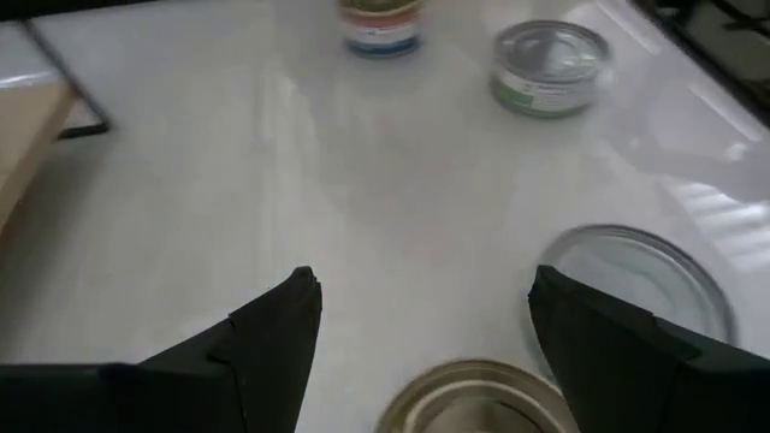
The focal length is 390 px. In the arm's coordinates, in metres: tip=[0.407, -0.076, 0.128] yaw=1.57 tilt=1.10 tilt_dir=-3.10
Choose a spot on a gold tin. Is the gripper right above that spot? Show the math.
Gold tin: at (474, 403)
Where the gripper would land: (427, 375)
Offset right in the picture ~ 0.017 m
Offset up in the picture ~ -0.010 m
Picture right, in the arm's axes = (cos(yaw), sin(yaw)) = (cos(1.57), sin(1.57)) = (0.001, 1.000)
Picture up, in the arm's axes = (-sin(yaw), cos(yaw)) = (-1.000, 0.001)
Move = offset right * picture right + offset up * picture up = 0.017 * (0.001, 1.000) + (-0.010) * (-1.000, 0.001) = (0.010, 0.017) m
Goal = tip + move = (0.407, -0.076) + (0.010, 0.017) = (0.417, -0.059) m
Distance to move = sqrt(0.010**2 + 0.017**2) = 0.01972 m
Lined up (within 0.02 m)? 0.01972 < 0.02, so yes
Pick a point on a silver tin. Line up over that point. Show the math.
Silver tin: at (637, 283)
Where the gripper would land: (427, 375)
Offset right in the picture ~ 0.101 m
Offset up in the picture ~ 0.043 m
Picture right, in the arm's axes = (cos(yaw), sin(yaw)) = (cos(1.57), sin(1.57)) = (0.001, 1.000)
Picture up, in the arm's axes = (-sin(yaw), cos(yaw)) = (-1.000, 0.001)
Move = offset right * picture right + offset up * picture up = 0.101 * (0.001, 1.000) + 0.043 * (-1.000, 0.001) = (-0.043, 0.101) m
Goal = tip + move = (0.407, -0.076) + (-0.043, 0.101) = (0.364, 0.025) m
Distance to move = sqrt((-0.043)**2 + 0.101**2) = 0.110 m
Lined up to begin with (within 0.02 m)? 0.110 >= 0.02, so no
